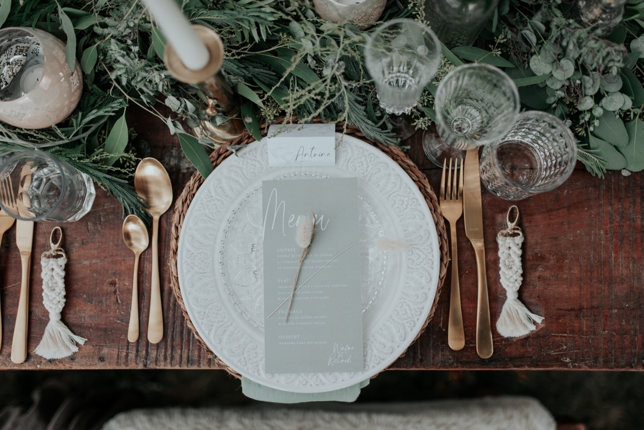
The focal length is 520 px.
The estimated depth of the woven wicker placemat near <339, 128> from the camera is 566 millimeters.
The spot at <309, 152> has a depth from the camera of 554 millimeters.
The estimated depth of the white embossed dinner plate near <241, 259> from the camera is 556 millimeters.
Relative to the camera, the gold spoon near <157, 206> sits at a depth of 589 millimeters.
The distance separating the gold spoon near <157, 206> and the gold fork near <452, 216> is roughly 331 millimeters.
